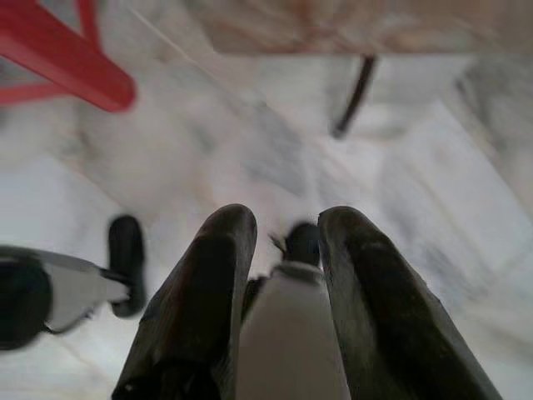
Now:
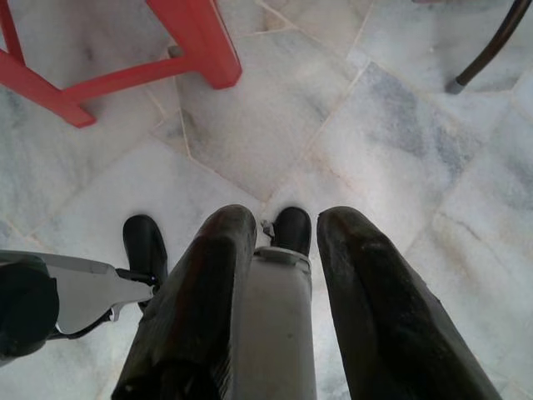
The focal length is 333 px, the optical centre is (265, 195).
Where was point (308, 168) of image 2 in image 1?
[191, 197]
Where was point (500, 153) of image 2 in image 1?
[380, 202]
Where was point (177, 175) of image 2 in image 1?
[68, 191]
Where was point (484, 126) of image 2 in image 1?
[367, 173]
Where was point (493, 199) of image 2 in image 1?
hidden
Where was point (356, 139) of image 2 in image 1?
[240, 174]
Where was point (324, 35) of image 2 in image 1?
[218, 70]
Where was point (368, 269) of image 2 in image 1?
on the gripper
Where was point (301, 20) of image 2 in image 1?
[197, 54]
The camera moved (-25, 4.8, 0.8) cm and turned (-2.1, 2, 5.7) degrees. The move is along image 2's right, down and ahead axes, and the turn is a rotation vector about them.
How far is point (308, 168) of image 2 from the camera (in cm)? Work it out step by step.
In image 1: (191, 197)
Lens distortion: small
Without the rotation = (191, 197) rotated by (2.1, -2, -5.7) degrees = (179, 193)
Shift in x = 179 - 308 = -129 px
Pixels from centre = 179 - 265 = -86 px
Depth = (focal length * move right - pixels from centre * move ahead) / shift = (333 * (-25) - (-86) * 0.8) / (-129) = (-8325 - (-68.8)) / (-129) = -8256.2 / (-129) = 64.0 cm
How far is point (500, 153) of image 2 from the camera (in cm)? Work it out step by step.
In image 1: (380, 202)
Lens distortion: small
Without the rotation = (380, 202) rotated by (2.1, -2, -5.7) degrees = (367, 179)
Shift in x = 367 - 500 = -133 px
Pixels from centre = 367 - 265 = 102 px
Depth = (focal length * move right - pixels from centre * move ahead) / shift = (333 * (-25) - 102 * 0.8) / (-133) = (-8325 - 81.6) / (-133) = -8406.6 / (-133) = 63.2 cm
